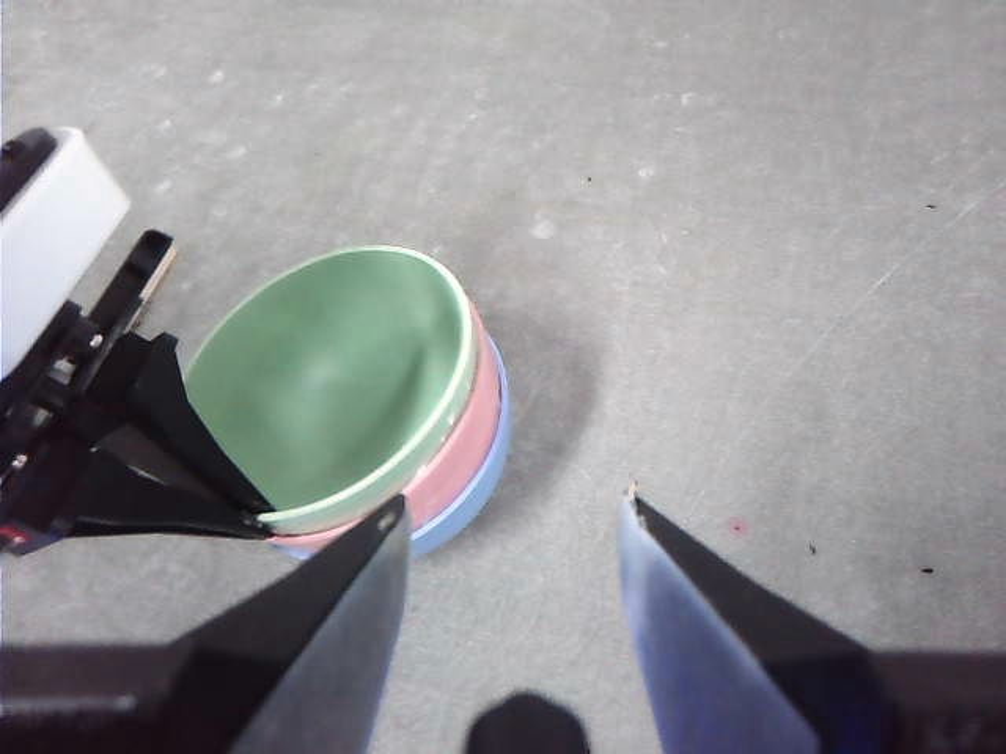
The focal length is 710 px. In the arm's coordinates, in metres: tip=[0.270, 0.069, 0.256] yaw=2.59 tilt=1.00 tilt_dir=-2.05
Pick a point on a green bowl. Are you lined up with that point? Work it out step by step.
Green bowl: at (330, 385)
Where the gripper would land if lowered vertically: (563, 734)
Gap right in the image ≈ -0.115 m
Gap up in the image ≈ 0.156 m
Image right, in the arm's axes = (cos(yaw), sin(yaw)) = (cos(2.59), sin(2.59)) = (-0.852, 0.524)
Image up, in the arm's axes = (-sin(yaw), cos(yaw)) = (-0.524, -0.852)
Move = gap right × image right + gap up × image up = -0.115 × (-0.852, 0.524) + 0.156 × (-0.524, -0.852) = (0.016, -0.193) m
Goal = tip + move = (0.270, 0.069) + (0.016, -0.193) = (0.286, -0.124) m
Distance to move = √(0.016² + (-0.193)²) = 0.194 m
Lined up (within 0.02 m)? 0.194 ≥ 0.02, so no
